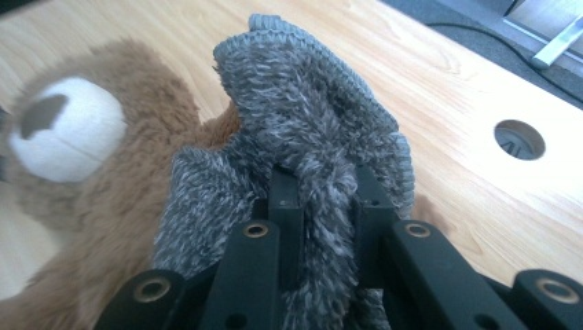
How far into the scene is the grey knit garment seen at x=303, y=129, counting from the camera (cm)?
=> 9.6 centimeters
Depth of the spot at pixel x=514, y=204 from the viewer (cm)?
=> 26.6 centimeters
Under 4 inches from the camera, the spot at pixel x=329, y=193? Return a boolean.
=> true
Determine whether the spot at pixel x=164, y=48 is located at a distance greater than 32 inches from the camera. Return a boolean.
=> false
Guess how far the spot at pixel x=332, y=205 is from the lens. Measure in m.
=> 0.084 meters
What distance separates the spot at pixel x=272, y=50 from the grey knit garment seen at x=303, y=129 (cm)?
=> 3.0 centimeters
